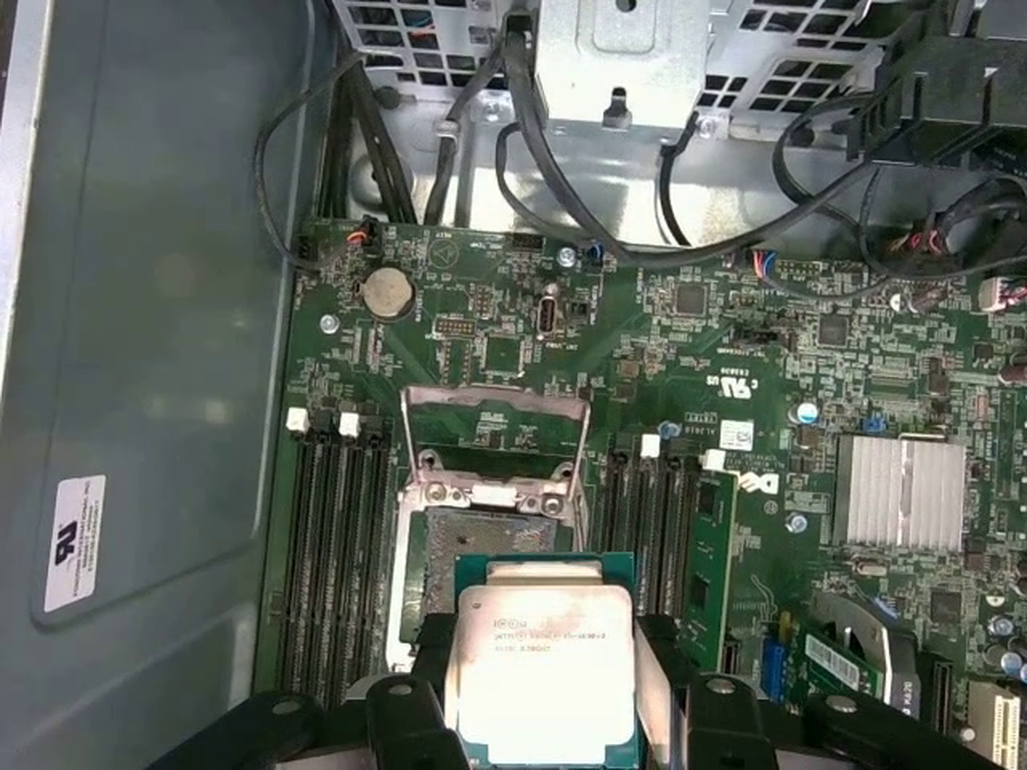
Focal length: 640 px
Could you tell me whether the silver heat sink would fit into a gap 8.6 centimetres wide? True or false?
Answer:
True.
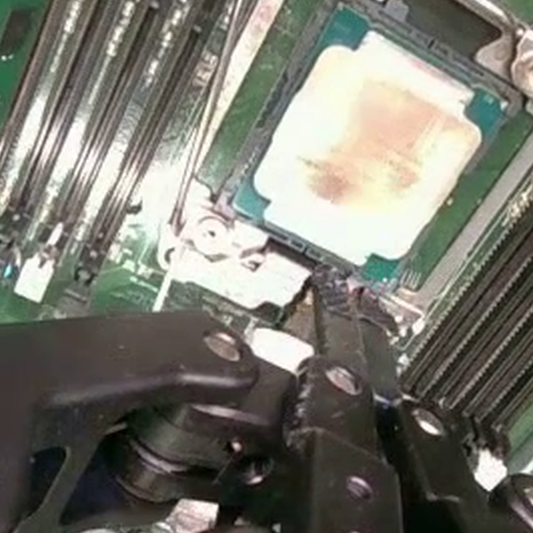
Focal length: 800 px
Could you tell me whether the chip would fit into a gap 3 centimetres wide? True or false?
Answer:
False.
